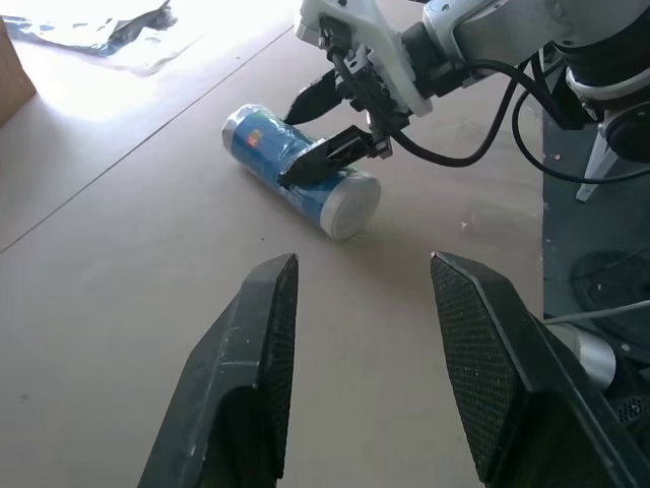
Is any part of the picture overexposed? Yes, the top left is washed out by glare.
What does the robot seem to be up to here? A robot arm appears to be gripping or picking up a blue and white cylindrical container lying on the table.
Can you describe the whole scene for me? Two dark gripper jaws reach in from the bottom of the view over a plain, pale tabletop. Beyond them, another robot arm with black fingers and loose cables is holding a blue cylinder with white ends. Some shiny, crinkled material lies near the top left, and a darker area with more equipment is visible on the right.
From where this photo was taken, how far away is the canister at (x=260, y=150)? approximately 0.330 m
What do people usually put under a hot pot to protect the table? A trivet or heat-resistant mat
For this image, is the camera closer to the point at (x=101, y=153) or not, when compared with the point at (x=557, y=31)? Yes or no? no
